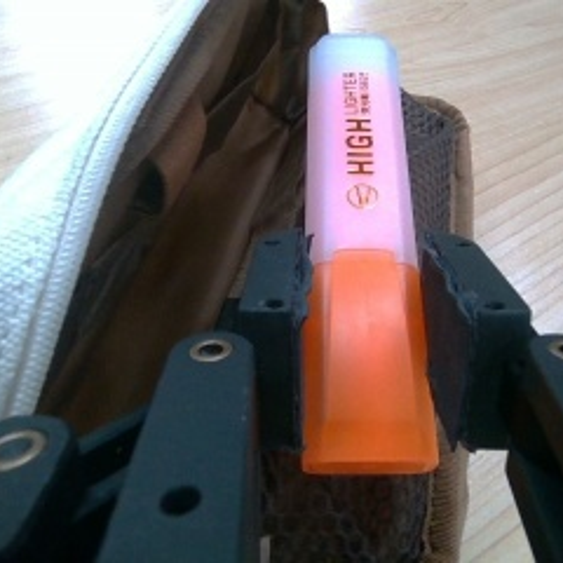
Prompt: check: width of the orange highlighter @ (369, 437) < 5 centimetres? Return JSON.
Response: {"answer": true}

Prompt: Estimate how far from the lens the brown pouch @ (205, 191) is. I need it in cm. Return JSON.
Response: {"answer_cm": 22.3}

